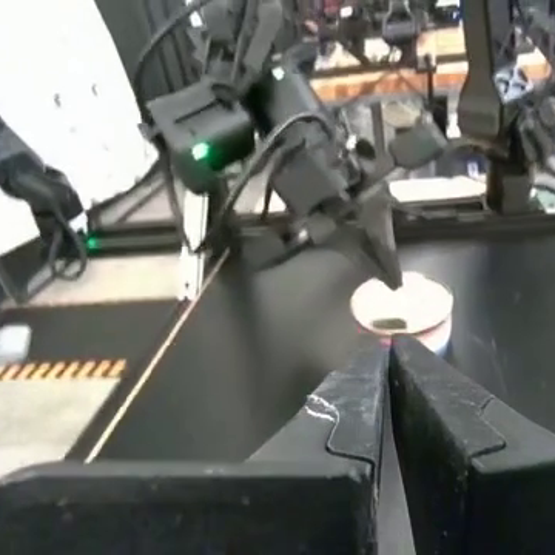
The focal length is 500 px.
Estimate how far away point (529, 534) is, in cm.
4.5
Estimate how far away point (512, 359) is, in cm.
40.4
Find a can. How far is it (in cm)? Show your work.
Position in the image: (400, 304)
Edge pixels: (354, 290), (450, 319)
Apparent size = sqrt((450 - 354)^2 + (319 - 290)^2) = 100 px
Actual size ≈ 8.1 cm
Depth = focal length * actual size / apparent size = 500 * 8.1 / 100 = 40.5 cm
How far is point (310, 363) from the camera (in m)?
0.439
